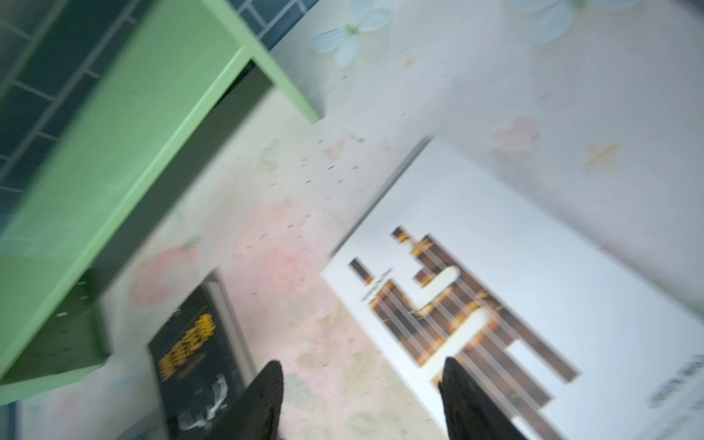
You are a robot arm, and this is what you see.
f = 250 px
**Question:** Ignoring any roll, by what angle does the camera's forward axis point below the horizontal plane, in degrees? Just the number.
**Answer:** 63

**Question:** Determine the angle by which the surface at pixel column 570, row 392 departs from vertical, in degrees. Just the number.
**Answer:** 89

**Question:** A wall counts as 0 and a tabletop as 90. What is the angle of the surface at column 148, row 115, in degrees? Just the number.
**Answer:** 89

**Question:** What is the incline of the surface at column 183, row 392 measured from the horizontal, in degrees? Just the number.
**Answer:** 2

